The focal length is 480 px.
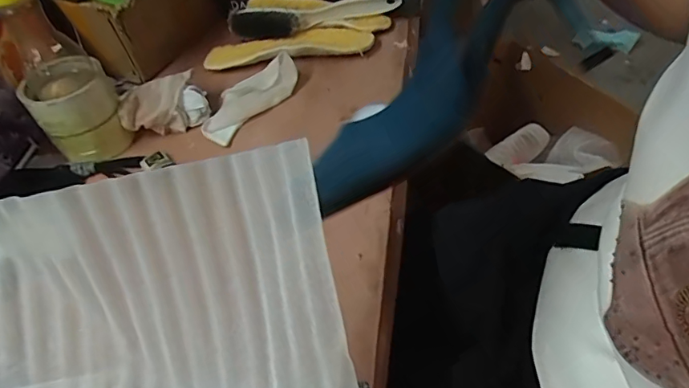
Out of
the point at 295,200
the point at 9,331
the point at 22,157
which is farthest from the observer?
the point at 22,157

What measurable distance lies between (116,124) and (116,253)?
1.100ft

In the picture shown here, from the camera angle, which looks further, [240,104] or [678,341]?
[240,104]

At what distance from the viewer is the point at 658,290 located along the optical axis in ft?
0.82

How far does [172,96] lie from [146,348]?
1.184 ft

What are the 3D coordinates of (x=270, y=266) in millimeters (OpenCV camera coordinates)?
(-36, 35, 235)

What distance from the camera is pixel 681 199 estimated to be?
0.24 meters

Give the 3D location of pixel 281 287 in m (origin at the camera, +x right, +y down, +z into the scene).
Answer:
(-0.031, 0.045, 0.234)

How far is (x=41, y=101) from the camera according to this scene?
483mm

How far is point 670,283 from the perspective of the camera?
242 mm

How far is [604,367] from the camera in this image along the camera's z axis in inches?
12.66

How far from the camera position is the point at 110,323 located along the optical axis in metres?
0.26

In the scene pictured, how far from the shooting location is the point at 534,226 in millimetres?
452

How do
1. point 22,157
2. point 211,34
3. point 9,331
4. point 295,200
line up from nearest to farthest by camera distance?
point 295,200 → point 9,331 → point 22,157 → point 211,34

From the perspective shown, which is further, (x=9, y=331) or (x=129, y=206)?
(x=9, y=331)

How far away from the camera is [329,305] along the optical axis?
0.23 metres

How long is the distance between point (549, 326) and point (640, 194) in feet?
0.50

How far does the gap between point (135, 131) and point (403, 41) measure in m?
0.35

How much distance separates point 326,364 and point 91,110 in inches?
16.17

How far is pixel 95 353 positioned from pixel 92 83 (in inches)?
13.22

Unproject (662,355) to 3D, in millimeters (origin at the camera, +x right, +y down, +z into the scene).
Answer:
(168, 85, 254)

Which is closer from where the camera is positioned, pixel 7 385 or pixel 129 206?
pixel 129 206

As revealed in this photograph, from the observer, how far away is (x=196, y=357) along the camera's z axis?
9.77 inches
